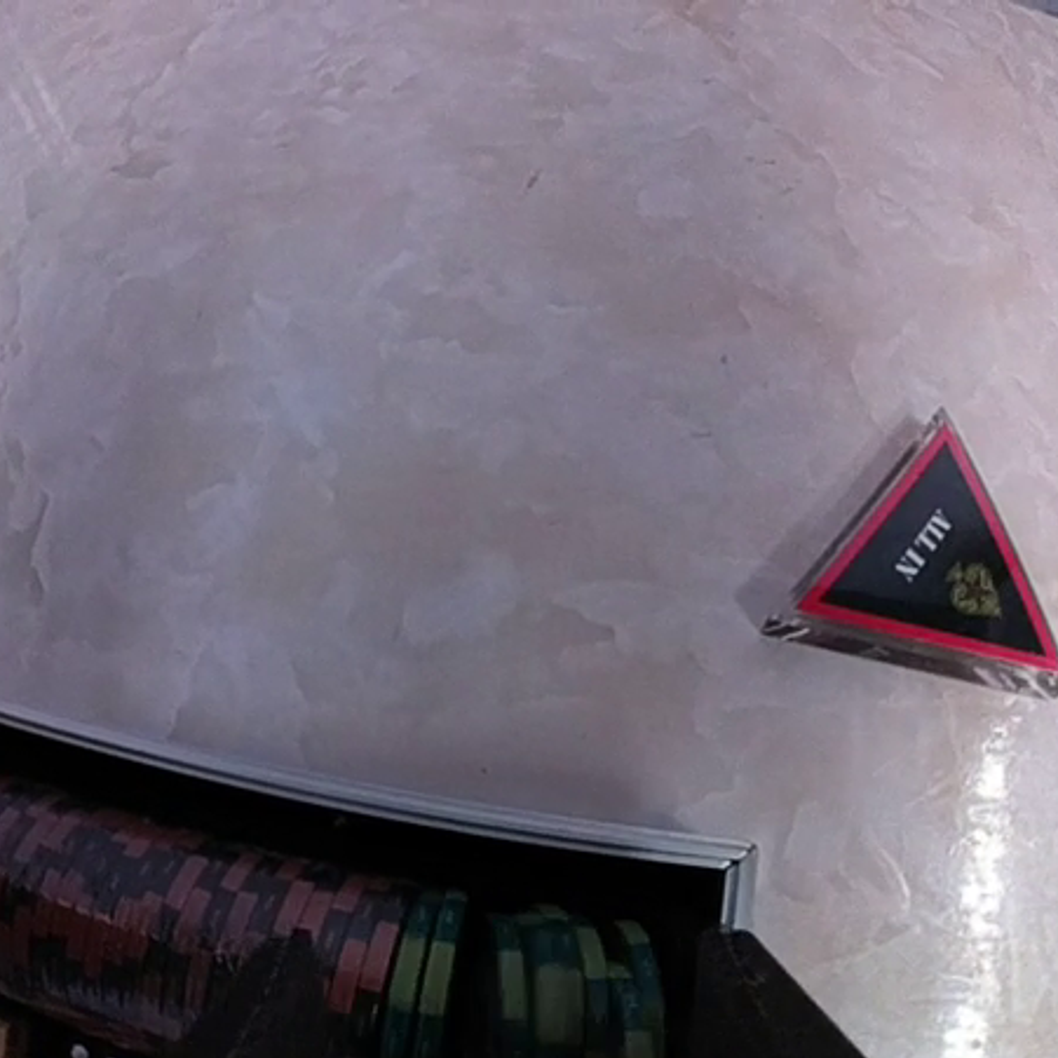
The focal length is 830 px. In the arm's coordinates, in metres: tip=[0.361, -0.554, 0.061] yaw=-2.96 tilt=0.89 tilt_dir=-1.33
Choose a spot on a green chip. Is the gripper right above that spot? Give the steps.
Green chip: pixel (411, 955)
Going straight down, the gripper lands at: (510, 971)
Error right in the image ≈ -0.013 m
Error up in the image ≈ 0.002 m
Image right, in the arm's axes = (cos(yaw), sin(yaw)) = (cos(-2.96), sin(-2.96)) = (-0.984, -0.181)
Image up, in the arm's axes = (-sin(yaw), cos(yaw)) = (0.181, -0.984)
Move = error right * image right + error up * image up = -0.013 * (-0.984, -0.181) + 0.002 * (0.181, -0.984) = (0.013, 0.000) m
New position = tip + move = (0.361, -0.554) + (0.013, 0.000) = (0.374, -0.554) m
Length of the move = sqrt(0.013^2 + 0.000^2) = 0.013 m
Lined up (within 0.02 m)? 0.013 < 0.02, so yes
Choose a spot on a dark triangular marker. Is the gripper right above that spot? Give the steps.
Dark triangular marker: pixel (923, 585)
Going straight down, the gripper lands at: (510, 971)
Error right in the image ≈ 0.083 m
Error up in the image ≈ 0.064 m
Image right, in the arm's axes = (cos(yaw), sin(yaw)) = (cos(-2.96), sin(-2.96)) = (-0.984, -0.181)
Image up, in the arm's axes = (-sin(yaw), cos(yaw)) = (0.181, -0.984)
Move = error right * image right + error up * image up = 0.083 * (-0.984, -0.181) + 0.064 * (0.181, -0.984) = (-0.070, -0.078) m
New position = tip + move = (0.361, -0.554) + (-0.070, -0.078) = (0.291, -0.632) m
Length of the move = sqrt((-0.070)^2 + (-0.078)^2) = 0.105 m
Lined up (within 0.02 m)? 0.105 >= 0.02, so no
